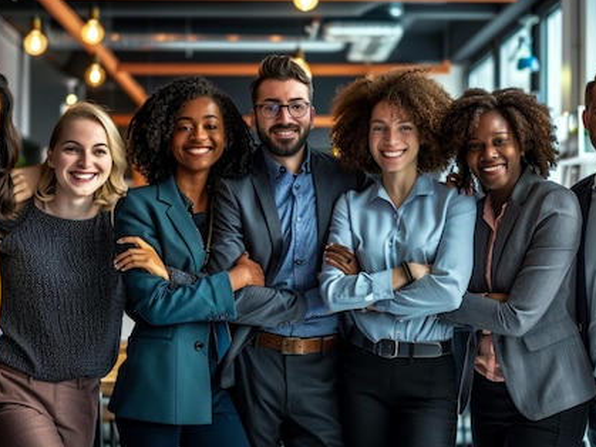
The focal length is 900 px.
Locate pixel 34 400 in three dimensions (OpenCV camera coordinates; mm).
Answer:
(-803, 540, 2755)

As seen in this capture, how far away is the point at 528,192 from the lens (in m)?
2.94

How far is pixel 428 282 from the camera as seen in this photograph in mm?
2783

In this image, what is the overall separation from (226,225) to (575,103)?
15.2 feet

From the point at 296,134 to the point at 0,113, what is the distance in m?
0.97

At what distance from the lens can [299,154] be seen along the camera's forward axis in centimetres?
316

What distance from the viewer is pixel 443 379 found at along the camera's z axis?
9.48 feet

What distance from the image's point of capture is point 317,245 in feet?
10.1

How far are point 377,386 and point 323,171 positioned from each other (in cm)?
78

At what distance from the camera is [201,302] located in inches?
108

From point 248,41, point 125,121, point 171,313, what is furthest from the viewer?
point 125,121

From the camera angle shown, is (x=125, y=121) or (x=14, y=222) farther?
(x=125, y=121)

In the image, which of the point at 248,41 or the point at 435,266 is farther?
the point at 248,41

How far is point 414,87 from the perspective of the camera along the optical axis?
3.06 metres

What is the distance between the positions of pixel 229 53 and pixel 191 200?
1156 cm

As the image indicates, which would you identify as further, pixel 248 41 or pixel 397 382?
pixel 248 41

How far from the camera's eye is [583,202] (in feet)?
9.89

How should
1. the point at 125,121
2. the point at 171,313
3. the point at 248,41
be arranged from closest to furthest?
1. the point at 171,313
2. the point at 248,41
3. the point at 125,121

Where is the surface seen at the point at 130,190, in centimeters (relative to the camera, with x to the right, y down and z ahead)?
(-56, -11, 302)

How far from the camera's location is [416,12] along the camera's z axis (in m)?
11.2

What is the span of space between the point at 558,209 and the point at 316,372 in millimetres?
938

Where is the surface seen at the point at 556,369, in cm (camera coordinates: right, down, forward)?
(81, 46, 283)

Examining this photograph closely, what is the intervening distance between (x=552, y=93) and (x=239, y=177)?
7464 mm
